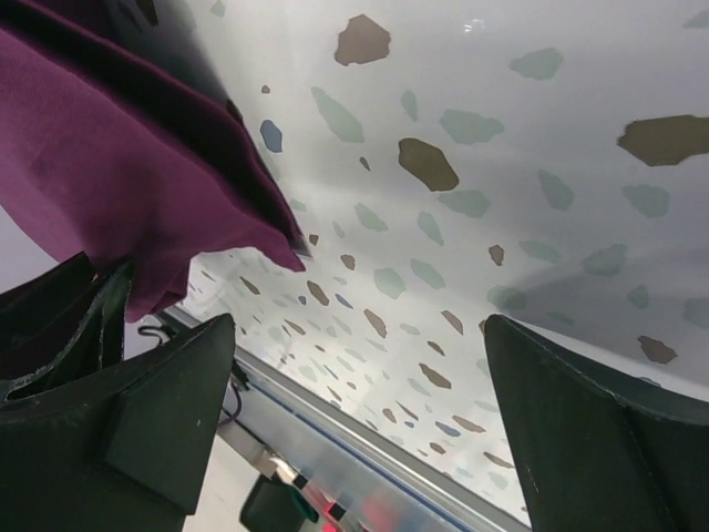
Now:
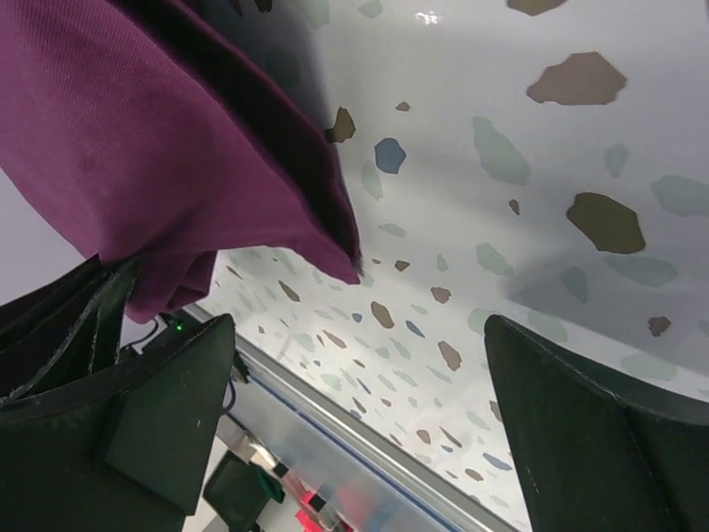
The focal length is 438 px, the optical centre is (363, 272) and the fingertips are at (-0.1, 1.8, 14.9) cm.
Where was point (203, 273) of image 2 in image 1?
[180, 275]
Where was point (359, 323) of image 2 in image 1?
[305, 305]
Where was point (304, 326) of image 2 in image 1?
[270, 319]
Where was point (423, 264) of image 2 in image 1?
[327, 234]
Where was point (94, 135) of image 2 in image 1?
[34, 138]
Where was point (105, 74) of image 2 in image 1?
[22, 82]
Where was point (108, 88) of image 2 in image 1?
[28, 93]
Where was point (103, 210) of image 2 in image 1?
[67, 207]
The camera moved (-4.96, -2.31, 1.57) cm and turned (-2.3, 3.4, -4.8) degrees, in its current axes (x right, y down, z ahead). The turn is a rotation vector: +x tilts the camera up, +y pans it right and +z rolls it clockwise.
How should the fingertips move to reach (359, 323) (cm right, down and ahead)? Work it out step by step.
Match in image 1: (305, 305)
Lens distortion: small
Corrected for the turn = (305, 305) rotated by (2.3, -3.4, 4.8) degrees = (277, 282)
Disparity in x = 277 - 359 = -82 px
Pixels from centre = 277 - 363 = -86 px
Depth = (focal length · move right - pixels from centre · move ahead) / disparity = (438 · (-4.96) - (-86) · 1.57) / (-82) = (-2172.48 - (-135.02)) / (-82) = -2037.46 / (-82) = 24.8 cm
Right of the camera = (x - centre x) · depth / focal length = (359 - 363) · 24.8 / 438 = -0.2 cm
Down from the camera = (y - centre y) · depth / focal length = (323 - 272) · 24.8 / 438 = 2.9 cm
Offset = (right, down, depth) - fingertips = (-0.2, 2.9, 24.8) - (-0.1, 1.8, 14.9) = (-0.1, 1.1, 9.9) cm
Would closing now pinch that exact spot? no
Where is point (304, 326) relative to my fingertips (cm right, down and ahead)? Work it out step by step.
Match in image 1: (270, 319)
Lens distortion: small
Corrected for the turn = (270, 319) rotated by (2.3, -3.4, 4.8) degrees = (240, 293)
Disparity in x = 240 - 304 = -64 px
Pixels from centre = 240 - 363 = -123 px
Depth = (focal length · move right - pixels from centre · move ahead) / disparity = (438 · (-4.96) - (-123) · 1.57) / (-64) = (-2172.48 - (-193.11)) / (-64) = -1979.37 / (-64) = 30.9 cm
Right of the camera = (x - centre x) · depth / focal length = (304 - 363) · 30.9 / 438 = -4.2 cm
Down from the camera = (y - centre y) · depth / focal length = (326 - 272) · 30.9 / 438 = 3.8 cm
Offset = (right, down, depth) - fingertips = (-4.2, 3.8, 30.9) - (-0.1, 1.8, 14.9) = (-4.1, 2.0, 16.0) cm
Would closing now pinch that exact spot? no
